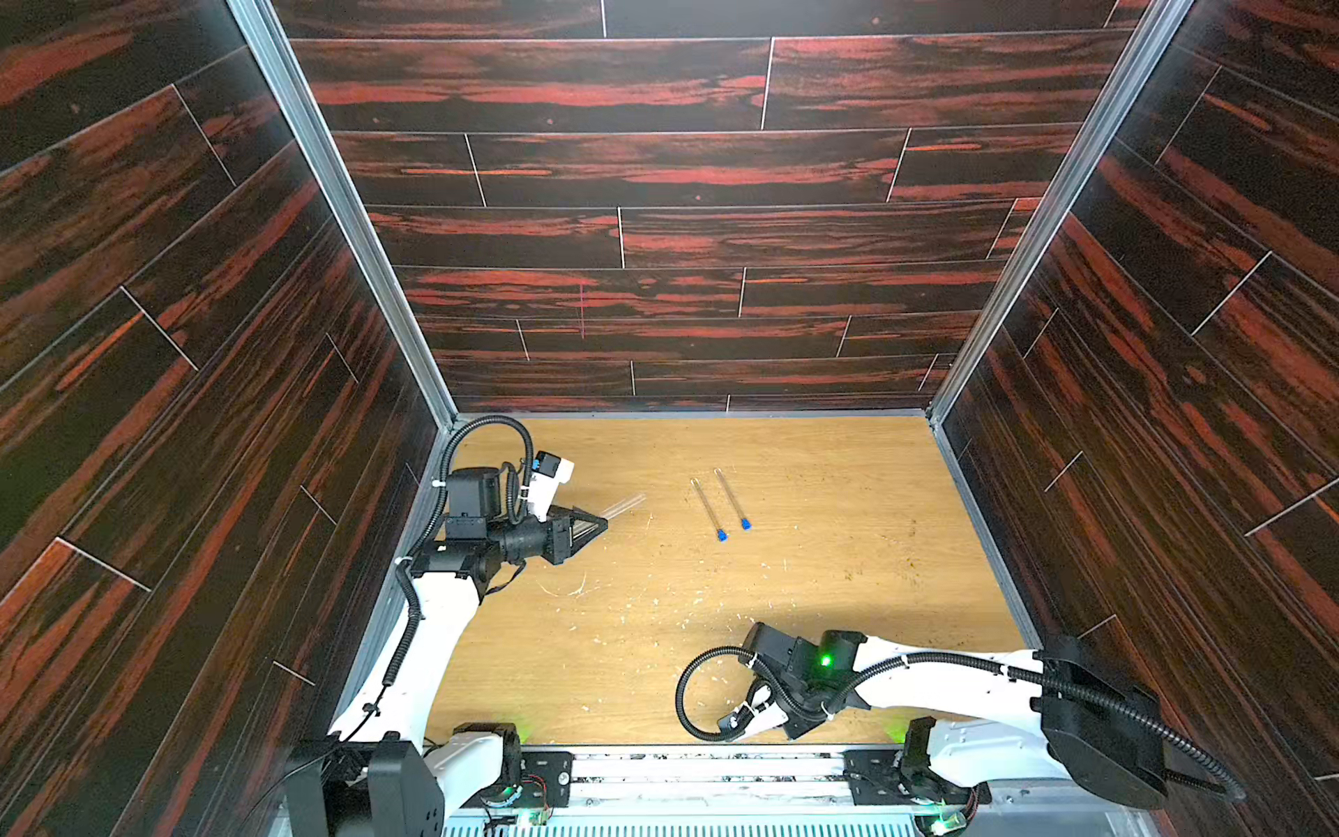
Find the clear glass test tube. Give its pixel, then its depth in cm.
(717, 473), 110.1 cm
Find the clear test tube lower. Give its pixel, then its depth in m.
(694, 483), 1.082 m
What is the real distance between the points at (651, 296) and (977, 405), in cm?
74.0
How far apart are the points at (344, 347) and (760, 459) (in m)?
0.828
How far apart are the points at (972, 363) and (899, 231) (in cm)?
37.1
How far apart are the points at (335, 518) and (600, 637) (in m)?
0.487
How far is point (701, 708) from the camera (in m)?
0.815
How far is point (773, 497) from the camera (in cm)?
108.4
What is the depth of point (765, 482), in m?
1.105
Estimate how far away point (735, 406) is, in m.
1.236
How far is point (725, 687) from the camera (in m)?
0.837
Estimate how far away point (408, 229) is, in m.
0.898
